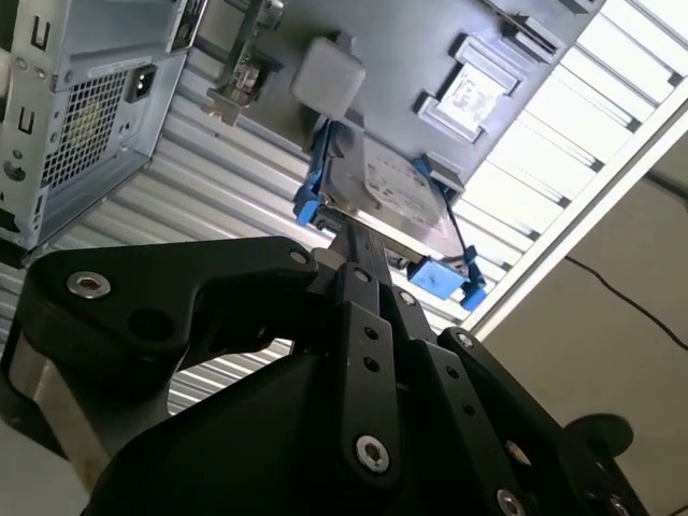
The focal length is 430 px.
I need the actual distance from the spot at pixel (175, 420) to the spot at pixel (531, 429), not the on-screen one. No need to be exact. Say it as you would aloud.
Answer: seven centimetres
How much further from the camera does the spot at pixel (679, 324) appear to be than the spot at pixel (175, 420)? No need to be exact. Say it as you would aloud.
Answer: one hundred forty-three centimetres
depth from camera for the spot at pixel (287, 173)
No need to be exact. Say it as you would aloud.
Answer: thirty-seven centimetres
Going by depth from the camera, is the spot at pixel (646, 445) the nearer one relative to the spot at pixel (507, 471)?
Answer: no
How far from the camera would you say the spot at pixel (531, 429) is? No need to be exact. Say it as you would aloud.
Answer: nine centimetres
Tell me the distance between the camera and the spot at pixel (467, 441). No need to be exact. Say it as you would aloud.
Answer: seven centimetres
